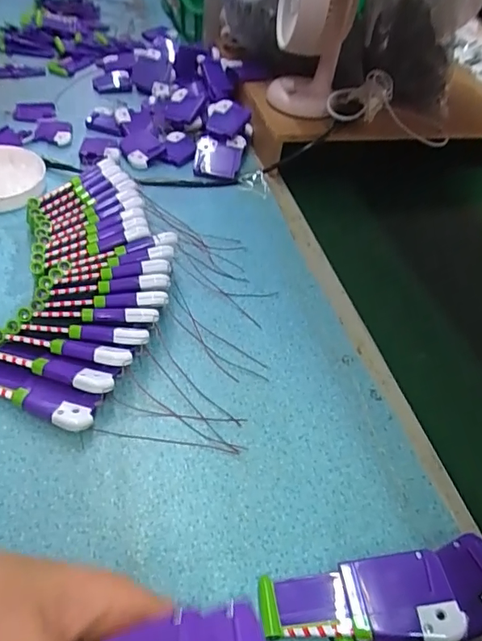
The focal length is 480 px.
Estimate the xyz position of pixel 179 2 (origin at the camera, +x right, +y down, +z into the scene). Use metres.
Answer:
(-0.123, -0.633, 0.983)

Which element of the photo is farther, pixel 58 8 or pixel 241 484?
pixel 58 8

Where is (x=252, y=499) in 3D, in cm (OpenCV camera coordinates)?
(0.8, 13.6, 36.2)

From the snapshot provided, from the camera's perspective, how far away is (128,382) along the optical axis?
42.0 cm

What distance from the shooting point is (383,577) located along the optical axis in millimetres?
310

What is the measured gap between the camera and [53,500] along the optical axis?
34.4 cm

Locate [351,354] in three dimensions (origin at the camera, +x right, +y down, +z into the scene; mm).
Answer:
(108, 34, 477)

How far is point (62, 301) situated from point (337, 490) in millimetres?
287

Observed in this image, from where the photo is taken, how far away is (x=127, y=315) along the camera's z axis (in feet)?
1.38

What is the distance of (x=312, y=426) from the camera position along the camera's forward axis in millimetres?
414

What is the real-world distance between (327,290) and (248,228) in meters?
0.13

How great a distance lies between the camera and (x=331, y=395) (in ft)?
1.44

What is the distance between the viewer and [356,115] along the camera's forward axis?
68.2 centimetres

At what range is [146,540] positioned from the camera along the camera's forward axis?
1.091 ft

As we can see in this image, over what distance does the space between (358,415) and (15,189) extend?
0.45m

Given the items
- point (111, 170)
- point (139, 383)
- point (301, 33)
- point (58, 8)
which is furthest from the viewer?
point (58, 8)

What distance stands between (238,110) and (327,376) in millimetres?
445

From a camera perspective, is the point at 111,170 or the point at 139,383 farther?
the point at 111,170

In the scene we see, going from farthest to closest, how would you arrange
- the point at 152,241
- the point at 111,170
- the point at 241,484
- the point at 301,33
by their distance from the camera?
the point at 301,33, the point at 111,170, the point at 152,241, the point at 241,484

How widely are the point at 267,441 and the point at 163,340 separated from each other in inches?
5.46

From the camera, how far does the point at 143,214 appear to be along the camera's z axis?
51.2 centimetres

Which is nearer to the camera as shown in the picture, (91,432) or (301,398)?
(91,432)

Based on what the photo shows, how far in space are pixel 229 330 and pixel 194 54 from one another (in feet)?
1.96
